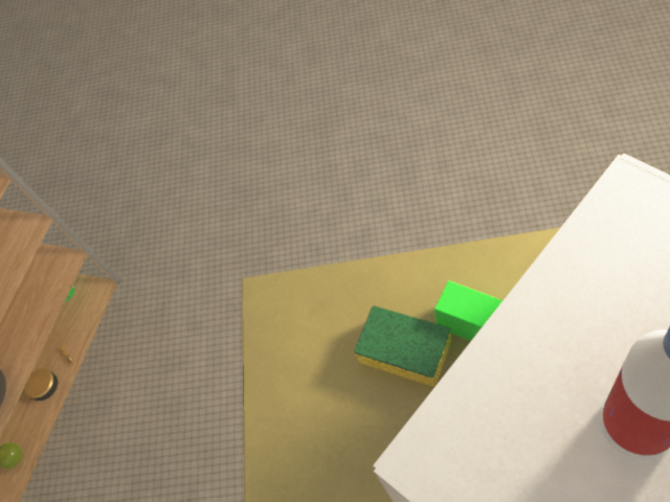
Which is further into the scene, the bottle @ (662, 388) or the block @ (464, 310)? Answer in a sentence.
The block is the farther one.
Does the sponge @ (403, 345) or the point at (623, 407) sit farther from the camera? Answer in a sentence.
The sponge @ (403, 345) is deeper.
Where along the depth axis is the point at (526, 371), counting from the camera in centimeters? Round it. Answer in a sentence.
Its depth is about 63cm.
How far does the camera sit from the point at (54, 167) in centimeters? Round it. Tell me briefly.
Looks like 236cm.
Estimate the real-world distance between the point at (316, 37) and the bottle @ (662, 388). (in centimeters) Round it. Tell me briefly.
Roughly 215cm.
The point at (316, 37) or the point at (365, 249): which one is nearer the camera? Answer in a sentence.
That's the point at (365, 249).
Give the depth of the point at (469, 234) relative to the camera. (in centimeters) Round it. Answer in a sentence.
The camera is 194cm from the point at (469, 234).
